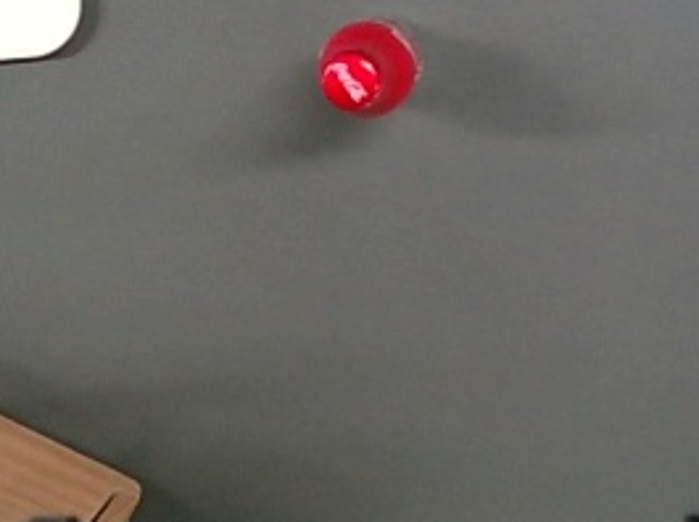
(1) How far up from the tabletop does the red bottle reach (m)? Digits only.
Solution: 0.143
